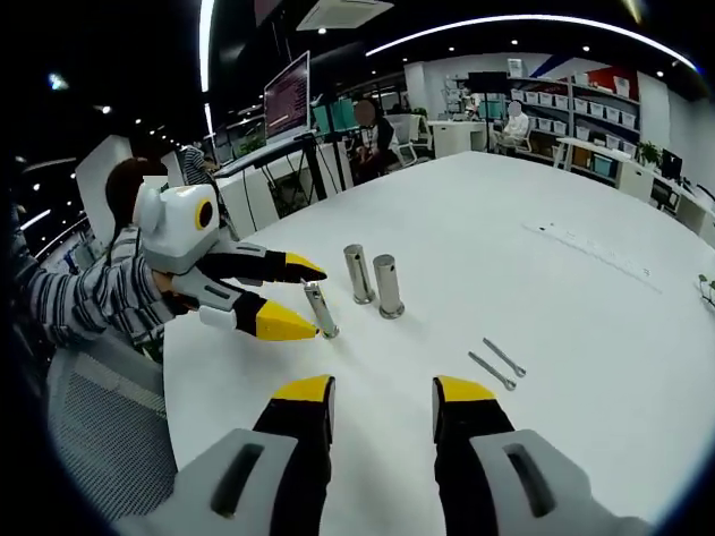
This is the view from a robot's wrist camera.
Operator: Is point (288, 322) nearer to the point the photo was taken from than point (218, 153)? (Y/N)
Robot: Y
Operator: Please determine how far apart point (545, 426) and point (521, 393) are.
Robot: approx. 1.5 inches
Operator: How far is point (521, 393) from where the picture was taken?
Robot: approx. 5.4 inches
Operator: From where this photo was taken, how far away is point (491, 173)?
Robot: approx. 23.0 inches
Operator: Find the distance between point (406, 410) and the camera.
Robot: approx. 6.2 inches
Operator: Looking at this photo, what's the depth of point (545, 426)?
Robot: approx. 4.2 inches
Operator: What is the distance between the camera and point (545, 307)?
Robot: approx. 7.7 inches
